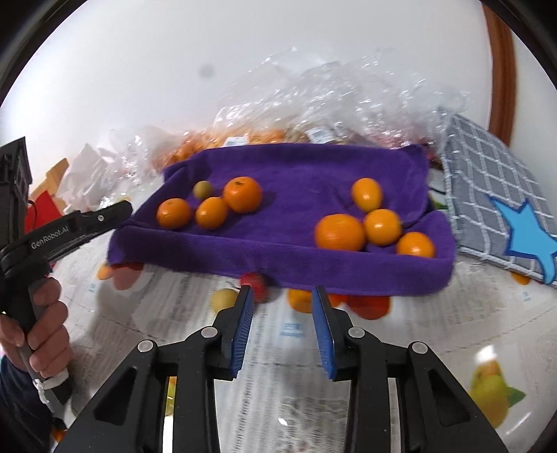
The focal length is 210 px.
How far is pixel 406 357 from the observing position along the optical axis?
0.205 feet

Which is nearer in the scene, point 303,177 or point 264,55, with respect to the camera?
point 303,177

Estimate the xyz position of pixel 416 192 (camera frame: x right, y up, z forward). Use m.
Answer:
(0.145, 0.048, 0.197)

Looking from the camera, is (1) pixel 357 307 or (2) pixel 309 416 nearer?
(2) pixel 309 416

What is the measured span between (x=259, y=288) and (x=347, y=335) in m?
0.090

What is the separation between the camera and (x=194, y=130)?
1.484 feet

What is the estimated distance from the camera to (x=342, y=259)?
140 millimetres

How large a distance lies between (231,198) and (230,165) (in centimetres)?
13.3

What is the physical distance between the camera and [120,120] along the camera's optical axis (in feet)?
1.448

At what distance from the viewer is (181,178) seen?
288mm

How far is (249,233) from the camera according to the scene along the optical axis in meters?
0.215

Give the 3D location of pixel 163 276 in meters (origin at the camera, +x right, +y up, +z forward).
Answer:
(-0.121, -0.040, 0.191)

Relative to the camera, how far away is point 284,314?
153mm

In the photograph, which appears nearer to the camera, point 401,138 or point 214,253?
point 214,253

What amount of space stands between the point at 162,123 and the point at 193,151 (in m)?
0.185

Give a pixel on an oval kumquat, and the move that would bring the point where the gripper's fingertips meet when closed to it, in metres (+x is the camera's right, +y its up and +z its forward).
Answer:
[365, 194], offset (0.084, 0.080, 0.076)

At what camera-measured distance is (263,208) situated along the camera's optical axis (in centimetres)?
24.2

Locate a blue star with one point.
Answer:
(527, 231)

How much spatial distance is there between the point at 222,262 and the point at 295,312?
2.77 inches

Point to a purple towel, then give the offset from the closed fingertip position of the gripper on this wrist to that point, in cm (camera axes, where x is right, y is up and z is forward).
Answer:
(305, 167), offset (3.3, 13.8, 17.2)

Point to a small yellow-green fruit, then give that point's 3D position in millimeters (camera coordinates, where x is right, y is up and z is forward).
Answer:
(203,189), at (-103, 62, 261)
